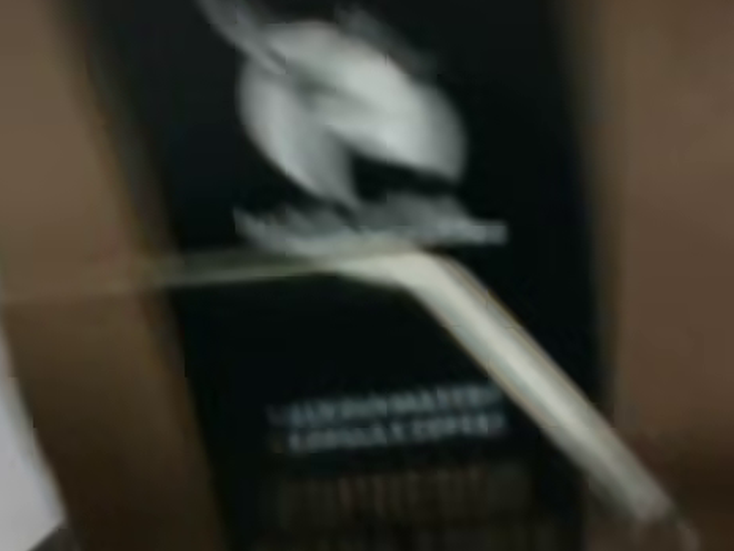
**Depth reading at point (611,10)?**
Looks like 2.9 in.

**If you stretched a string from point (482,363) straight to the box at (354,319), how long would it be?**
Straight line: 0.5 in.

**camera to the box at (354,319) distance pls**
Roughly 3.2 in from the viewpoint.

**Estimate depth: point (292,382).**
About 3.2 in from the camera.

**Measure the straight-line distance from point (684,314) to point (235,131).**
~1.6 in

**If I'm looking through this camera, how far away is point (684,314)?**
Roughly 3.1 in from the viewpoint.

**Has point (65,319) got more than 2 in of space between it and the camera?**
yes

